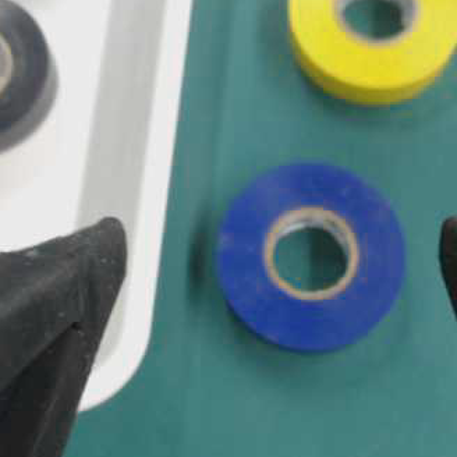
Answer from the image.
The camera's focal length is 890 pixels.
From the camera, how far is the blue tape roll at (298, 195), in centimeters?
Close to 35 centimeters.
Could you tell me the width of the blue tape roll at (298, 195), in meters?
Looks like 0.07 meters.
